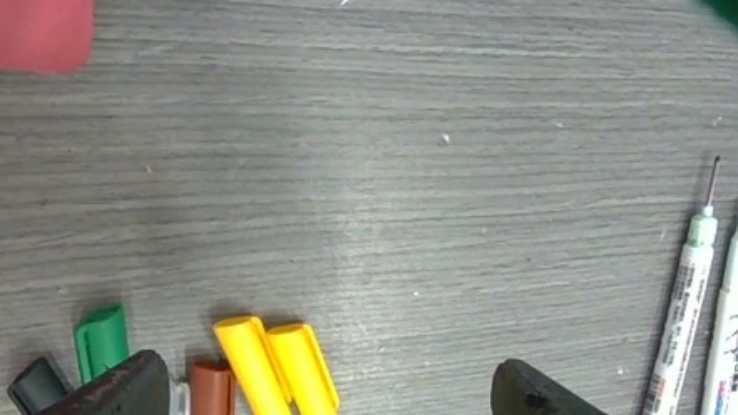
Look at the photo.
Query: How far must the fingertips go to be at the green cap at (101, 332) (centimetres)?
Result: 8.3 centimeters
